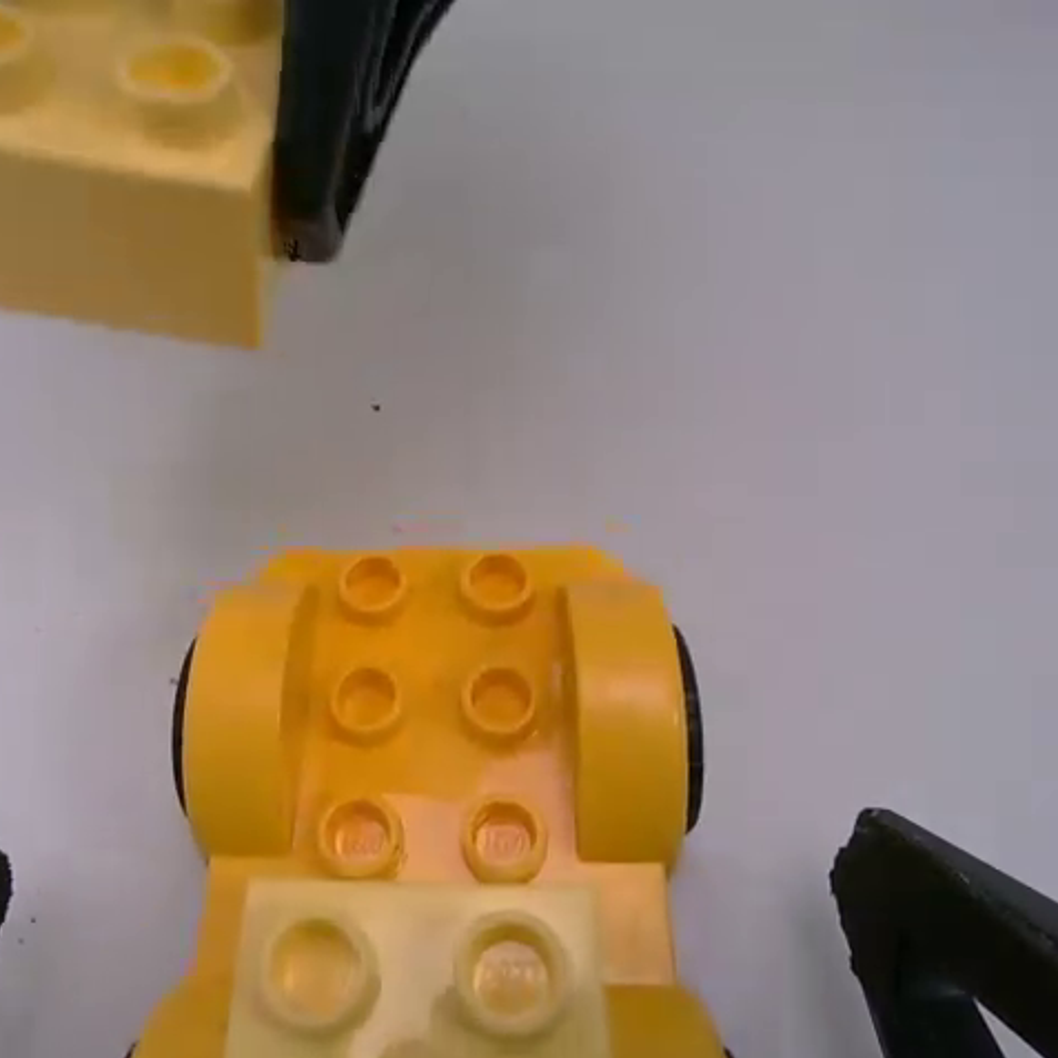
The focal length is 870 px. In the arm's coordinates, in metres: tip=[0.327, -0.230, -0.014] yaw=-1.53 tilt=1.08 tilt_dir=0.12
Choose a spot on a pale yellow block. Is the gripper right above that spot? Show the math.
Pale yellow block: at (413, 977)
Going straight down, the gripper lands at: (416, 854)
Error right in the picture ~ 0.002 m
Error up in the picture ~ -0.015 m
Picture right, in the arm's axes = (cos(yaw), sin(yaw)) = (cos(-1.53), sin(-1.53)) = (0.041, -0.999)
Picture up, in the arm's axes = (-sin(yaw), cos(yaw)) = (0.999, 0.041)
Move = error right * picture right + error up * picture up = 0.002 * (0.041, -0.999) + (-0.015) * (0.999, 0.041) = (-0.015, -0.003) m
Target = tip + move = (0.327, -0.230) + (-0.015, -0.003) = (0.312, -0.233) m
Length of the move = sqrt((-0.015)**2 + (-0.003)**2) = 0.015 m
Lined up (within 0.02 m)? 0.015 < 0.02, so yes
